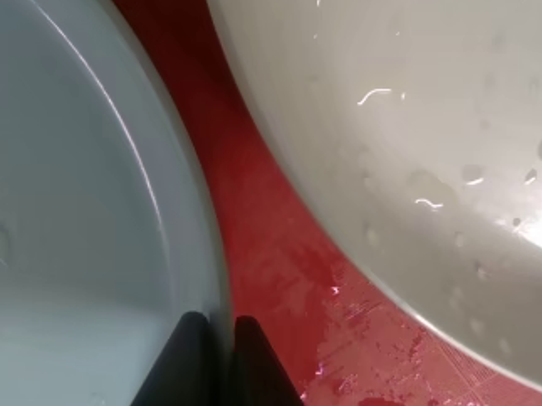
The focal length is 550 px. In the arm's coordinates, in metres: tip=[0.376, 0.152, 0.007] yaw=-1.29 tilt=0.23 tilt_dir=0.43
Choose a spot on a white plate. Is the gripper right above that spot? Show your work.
White plate: at (485, 4)
Going straight down, the gripper lands at: (219, 313)
Offset right in the image: about 0.044 m
Offset up in the image: about 0.058 m
Image right, in the arm's axes = (cos(yaw), sin(yaw)) = (cos(-1.29), sin(-1.29)) = (0.277, -0.961)
Image up, in the arm's axes = (-sin(yaw), cos(yaw)) = (0.961, 0.277)
Move = offset right * image right + offset up * image up = 0.044 * (0.277, -0.961) + 0.058 * (0.961, 0.277) = (0.068, -0.026) m
New position = tip + move = (0.376, 0.152) + (0.068, -0.026) = (0.444, 0.126) m
Distance to move = sqrt(0.068^2 + (-0.026)^2) = 0.073 m
Lined up (within 0.02 m)? 0.073 >= 0.02, so no
